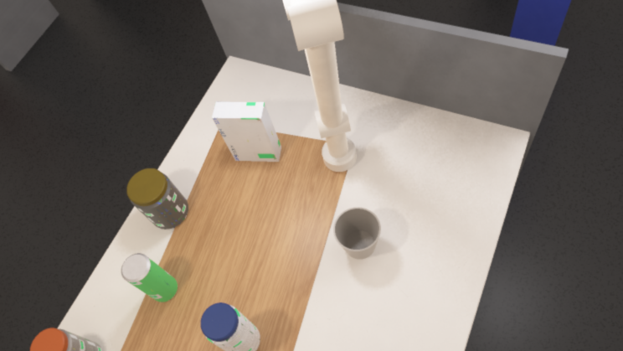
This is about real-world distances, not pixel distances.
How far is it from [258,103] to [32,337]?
141.1 centimetres

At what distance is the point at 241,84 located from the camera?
1238mm

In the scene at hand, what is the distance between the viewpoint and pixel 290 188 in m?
1.077

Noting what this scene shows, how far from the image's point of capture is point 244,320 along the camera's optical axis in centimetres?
84.3

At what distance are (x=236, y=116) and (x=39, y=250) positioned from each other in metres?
1.419

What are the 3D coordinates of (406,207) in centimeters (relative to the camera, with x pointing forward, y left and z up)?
(101.8, -18.7, -6.3)

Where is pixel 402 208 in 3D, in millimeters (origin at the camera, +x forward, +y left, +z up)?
(1019, -179, -64)

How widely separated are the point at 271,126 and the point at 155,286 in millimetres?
379

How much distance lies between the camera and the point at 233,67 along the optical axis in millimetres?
1268

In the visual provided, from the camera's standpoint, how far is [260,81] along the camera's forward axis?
1233 millimetres

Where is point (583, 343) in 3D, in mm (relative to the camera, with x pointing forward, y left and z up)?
(1547, -817, -503)

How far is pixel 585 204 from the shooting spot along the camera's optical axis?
175.2cm

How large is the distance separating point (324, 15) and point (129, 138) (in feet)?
5.822

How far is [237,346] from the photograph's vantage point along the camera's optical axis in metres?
0.846

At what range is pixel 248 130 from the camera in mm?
1016

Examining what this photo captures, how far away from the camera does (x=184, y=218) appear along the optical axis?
3.521 feet
